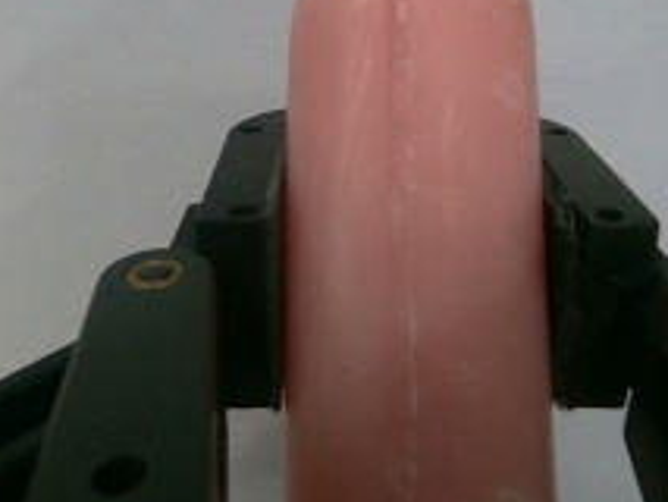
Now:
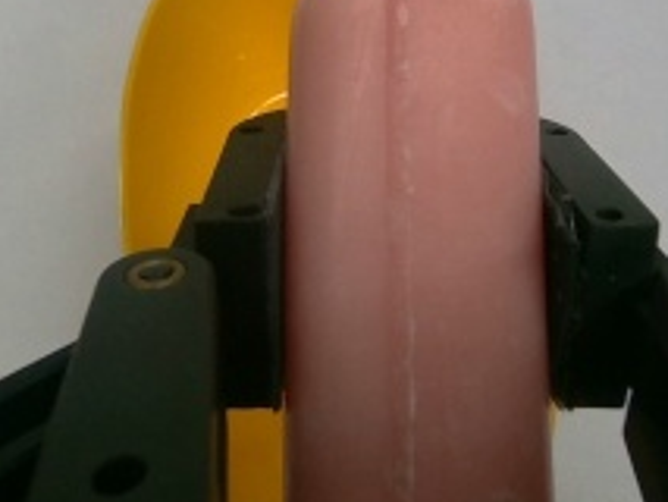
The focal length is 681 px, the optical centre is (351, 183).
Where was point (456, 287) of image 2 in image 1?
moved
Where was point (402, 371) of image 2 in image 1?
moved
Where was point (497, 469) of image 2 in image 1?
on the gripper
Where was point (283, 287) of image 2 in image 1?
on the gripper
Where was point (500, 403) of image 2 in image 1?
on the gripper
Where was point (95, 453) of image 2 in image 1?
on the gripper
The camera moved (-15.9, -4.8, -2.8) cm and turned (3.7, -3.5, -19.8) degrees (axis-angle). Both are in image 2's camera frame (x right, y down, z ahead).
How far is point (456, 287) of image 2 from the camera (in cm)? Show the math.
Match in image 1: it moved, so can't triangulate
Depth ≈ 6.8 cm
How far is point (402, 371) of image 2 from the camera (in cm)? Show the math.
Match in image 1: it moved, so can't triangulate
Depth ≈ 6.6 cm
